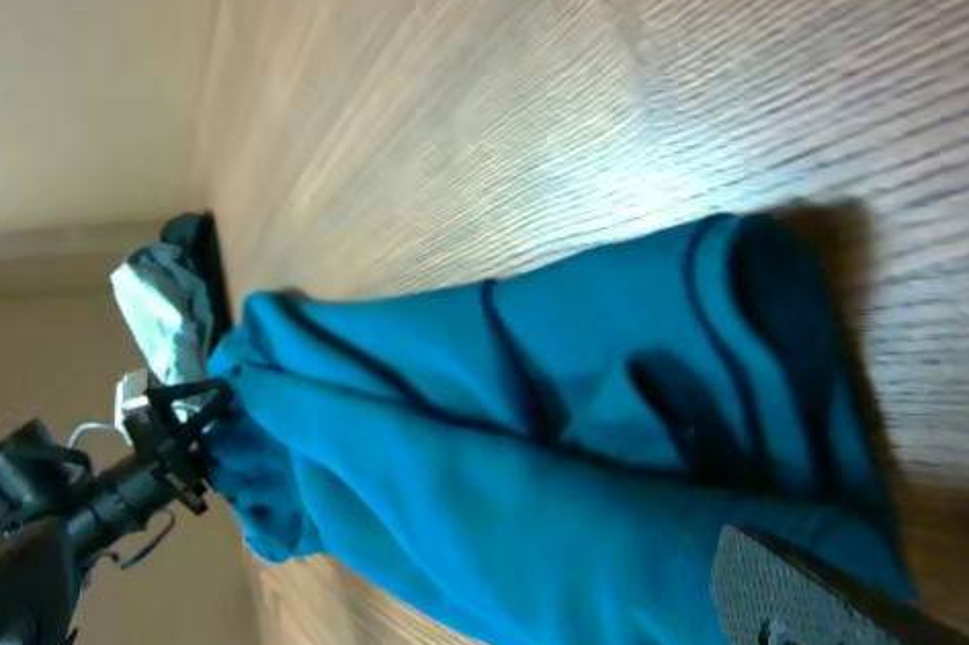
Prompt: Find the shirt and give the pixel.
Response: <582, 437>

